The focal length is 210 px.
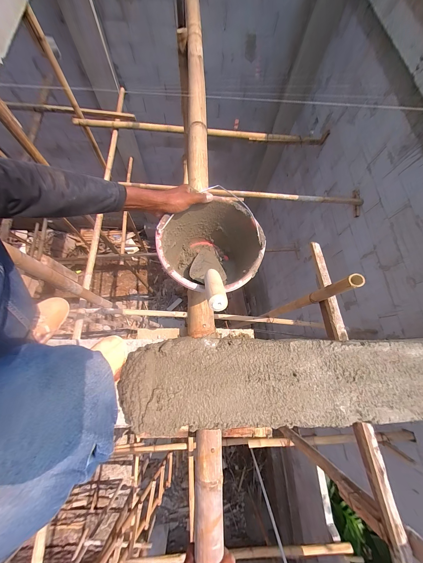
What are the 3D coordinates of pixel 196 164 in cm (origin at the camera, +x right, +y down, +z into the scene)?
(-5.3, -40.7, 71.4)

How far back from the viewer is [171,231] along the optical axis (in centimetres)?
50.7

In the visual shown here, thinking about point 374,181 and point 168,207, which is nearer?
point 168,207

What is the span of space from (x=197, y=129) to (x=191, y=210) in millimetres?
460

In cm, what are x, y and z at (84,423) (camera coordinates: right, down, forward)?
(-10.5, 11.7, 16.9)

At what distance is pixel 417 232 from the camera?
4.891 ft

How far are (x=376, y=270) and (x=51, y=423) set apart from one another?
2342 mm

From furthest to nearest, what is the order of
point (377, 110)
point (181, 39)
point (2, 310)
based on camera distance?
point (377, 110), point (181, 39), point (2, 310)

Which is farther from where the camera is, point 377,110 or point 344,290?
point 377,110

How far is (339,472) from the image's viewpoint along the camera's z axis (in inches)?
42.14

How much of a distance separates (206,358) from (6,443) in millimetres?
419

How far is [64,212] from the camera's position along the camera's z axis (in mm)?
376

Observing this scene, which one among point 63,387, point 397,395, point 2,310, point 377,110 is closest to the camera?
point 63,387

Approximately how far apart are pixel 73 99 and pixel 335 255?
3.074 meters

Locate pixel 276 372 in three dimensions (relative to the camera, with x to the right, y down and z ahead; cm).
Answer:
(16.5, 23.0, 52.1)

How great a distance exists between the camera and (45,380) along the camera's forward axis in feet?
0.541

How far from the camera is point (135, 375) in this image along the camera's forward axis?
1.571 ft

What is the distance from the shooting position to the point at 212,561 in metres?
0.410

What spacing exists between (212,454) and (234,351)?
228 mm

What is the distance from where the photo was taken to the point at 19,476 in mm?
139

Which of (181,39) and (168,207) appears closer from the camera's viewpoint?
(168,207)

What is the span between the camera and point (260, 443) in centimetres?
172.9

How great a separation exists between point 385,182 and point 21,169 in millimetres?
2289
